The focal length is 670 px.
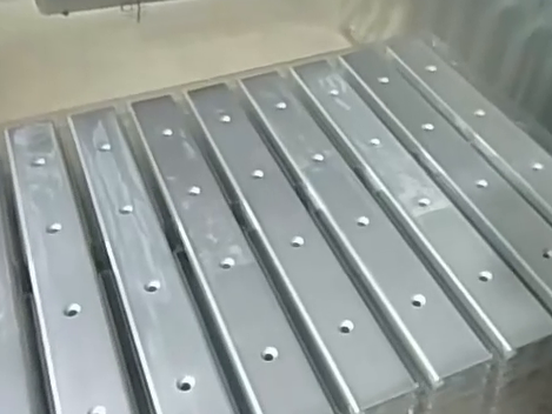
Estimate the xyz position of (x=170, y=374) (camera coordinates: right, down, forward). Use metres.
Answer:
(-0.047, 0.074, 0.301)

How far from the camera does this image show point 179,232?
1.189 feet

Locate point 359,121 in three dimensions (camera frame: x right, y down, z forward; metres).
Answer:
(0.053, -0.054, 0.426)

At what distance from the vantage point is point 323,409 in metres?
0.287

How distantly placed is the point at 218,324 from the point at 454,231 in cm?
13.6

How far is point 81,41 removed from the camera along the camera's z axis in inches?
28.00

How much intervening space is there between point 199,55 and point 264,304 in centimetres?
44.1

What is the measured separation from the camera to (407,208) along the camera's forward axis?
0.370 m

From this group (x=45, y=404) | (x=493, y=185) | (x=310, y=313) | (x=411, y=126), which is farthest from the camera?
(x=411, y=126)

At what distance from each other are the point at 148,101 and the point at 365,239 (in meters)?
0.183

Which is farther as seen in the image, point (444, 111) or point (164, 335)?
point (444, 111)

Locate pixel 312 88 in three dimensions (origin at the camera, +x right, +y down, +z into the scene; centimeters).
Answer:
(2.5, -8.0, 45.4)

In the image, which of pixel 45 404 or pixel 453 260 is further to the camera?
pixel 453 260

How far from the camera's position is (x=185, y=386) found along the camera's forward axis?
0.978 feet

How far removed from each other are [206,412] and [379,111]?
23.1cm

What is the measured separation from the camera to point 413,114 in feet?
1.415

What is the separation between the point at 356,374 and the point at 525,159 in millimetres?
183

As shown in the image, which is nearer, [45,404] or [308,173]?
[45,404]

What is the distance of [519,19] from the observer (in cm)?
48.1

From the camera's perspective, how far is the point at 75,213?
0.374 m

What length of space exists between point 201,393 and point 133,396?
0.029 meters

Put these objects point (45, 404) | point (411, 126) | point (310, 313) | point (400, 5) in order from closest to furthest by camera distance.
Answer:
point (45, 404) < point (310, 313) < point (411, 126) < point (400, 5)

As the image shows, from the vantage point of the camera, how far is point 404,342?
0.309 metres
